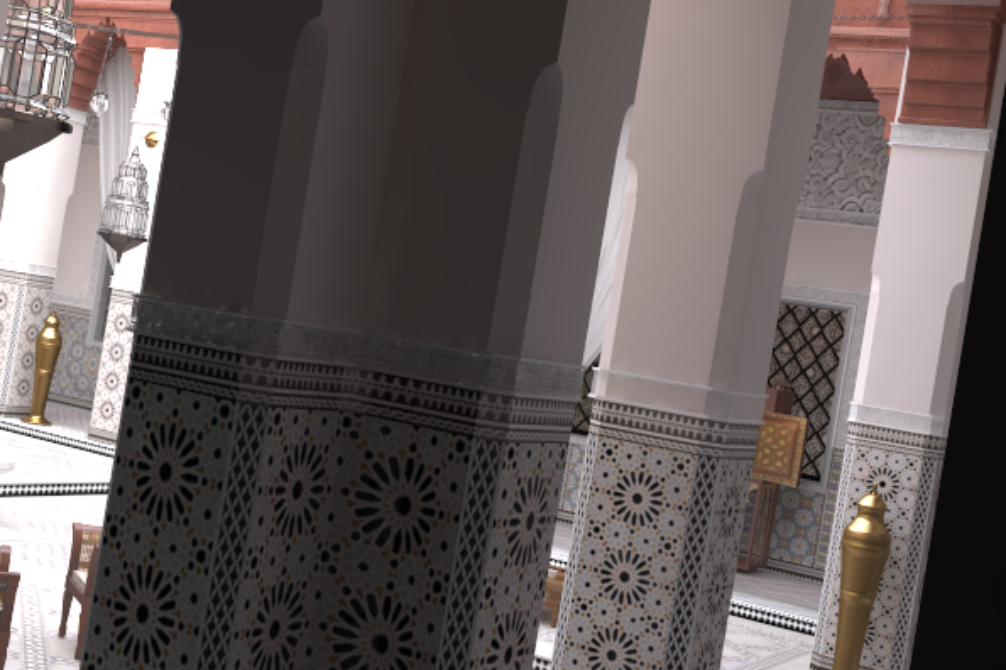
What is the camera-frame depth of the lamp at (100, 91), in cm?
614.9
